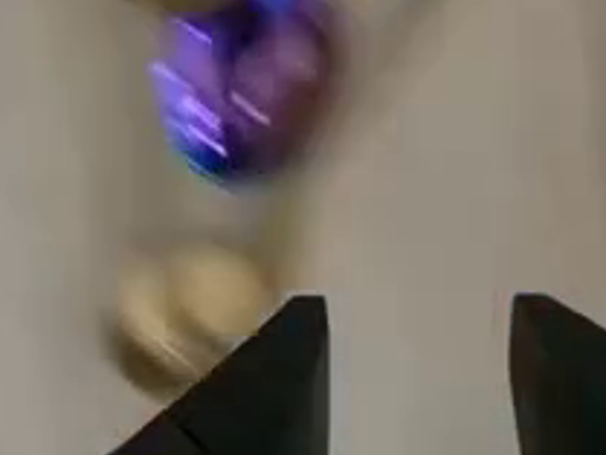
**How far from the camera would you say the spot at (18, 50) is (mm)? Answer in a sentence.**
Looking through the camera, the spot at (18, 50) is about 253 mm away.

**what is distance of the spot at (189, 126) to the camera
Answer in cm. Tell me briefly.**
The depth of the spot at (189, 126) is 22.0 cm.

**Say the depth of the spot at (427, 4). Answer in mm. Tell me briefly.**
The spot at (427, 4) sits 236 mm from the camera.

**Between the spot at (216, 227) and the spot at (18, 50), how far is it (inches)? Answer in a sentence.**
The Euclidean distance from the spot at (18, 50) to the spot at (216, 227) measures 2.8 in.

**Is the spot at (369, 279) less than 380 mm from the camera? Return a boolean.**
True

